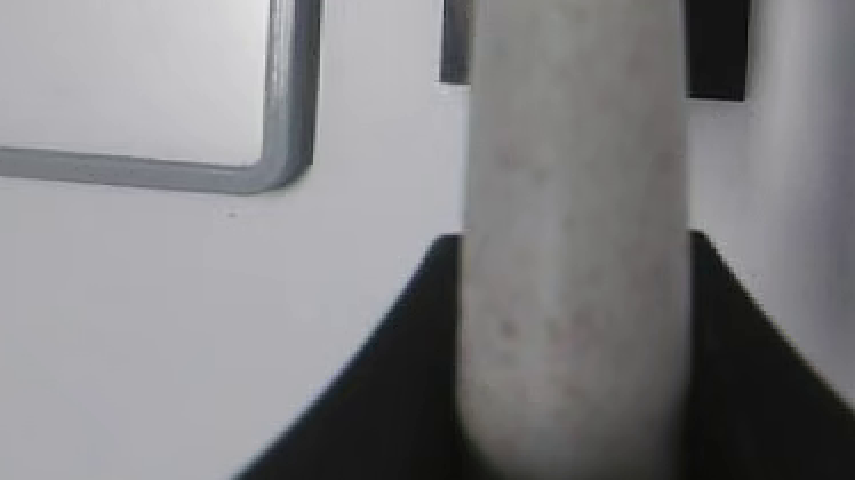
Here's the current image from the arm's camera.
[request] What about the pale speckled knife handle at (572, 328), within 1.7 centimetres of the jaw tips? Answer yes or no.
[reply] No
